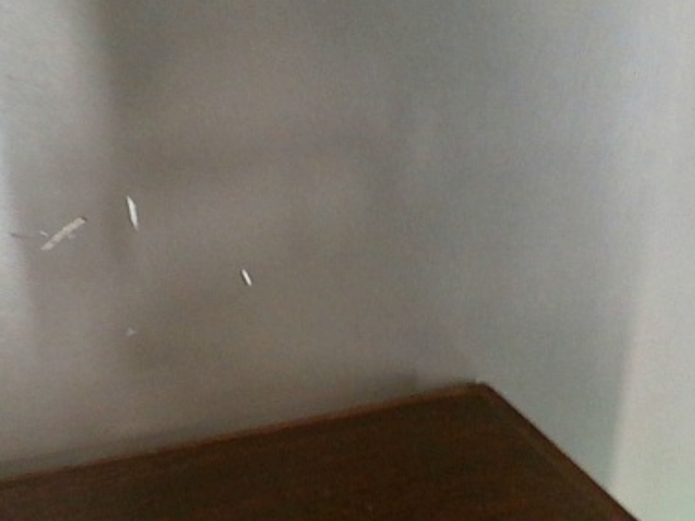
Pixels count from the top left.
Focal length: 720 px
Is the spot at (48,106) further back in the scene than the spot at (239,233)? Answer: Nope.
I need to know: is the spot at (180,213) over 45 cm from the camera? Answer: Nope.
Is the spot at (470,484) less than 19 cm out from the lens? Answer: Nope.
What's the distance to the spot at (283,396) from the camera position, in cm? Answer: 28.3
